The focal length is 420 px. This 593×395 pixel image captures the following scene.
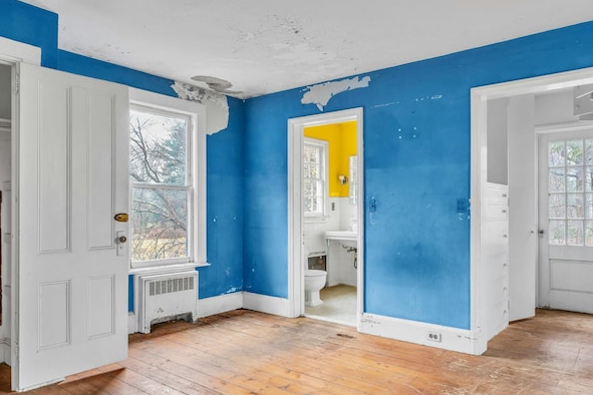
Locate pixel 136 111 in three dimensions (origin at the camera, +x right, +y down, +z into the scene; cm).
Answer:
(-164, -88, 436)

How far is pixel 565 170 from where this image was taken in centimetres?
535

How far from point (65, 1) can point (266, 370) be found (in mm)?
3011

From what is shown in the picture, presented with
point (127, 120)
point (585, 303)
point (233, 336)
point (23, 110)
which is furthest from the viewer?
point (585, 303)

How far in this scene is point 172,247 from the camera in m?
4.65

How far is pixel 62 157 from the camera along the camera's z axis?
298cm

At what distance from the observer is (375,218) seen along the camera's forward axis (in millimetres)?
4272

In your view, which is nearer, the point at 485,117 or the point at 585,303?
the point at 485,117

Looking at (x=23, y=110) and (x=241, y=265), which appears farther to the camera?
(x=241, y=265)

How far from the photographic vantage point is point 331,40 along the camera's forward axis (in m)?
3.56

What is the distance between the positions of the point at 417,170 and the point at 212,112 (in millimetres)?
2512

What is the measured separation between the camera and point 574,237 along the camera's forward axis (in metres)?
5.27

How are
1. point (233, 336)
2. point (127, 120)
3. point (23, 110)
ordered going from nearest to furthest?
1. point (23, 110)
2. point (127, 120)
3. point (233, 336)

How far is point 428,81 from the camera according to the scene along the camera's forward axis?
3957 millimetres

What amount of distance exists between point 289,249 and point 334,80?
197cm

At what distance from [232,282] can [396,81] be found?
3021mm

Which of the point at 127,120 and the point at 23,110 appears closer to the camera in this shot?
the point at 23,110

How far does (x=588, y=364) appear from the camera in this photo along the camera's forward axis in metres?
3.42

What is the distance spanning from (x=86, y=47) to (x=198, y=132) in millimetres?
1456

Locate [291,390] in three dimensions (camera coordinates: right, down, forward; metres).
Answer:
(-0.03, 1.34, 2.93)

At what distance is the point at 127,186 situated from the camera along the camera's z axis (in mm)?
3319

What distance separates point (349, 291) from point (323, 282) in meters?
1.08

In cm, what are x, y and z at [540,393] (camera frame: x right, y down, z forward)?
(166, 133, 289)
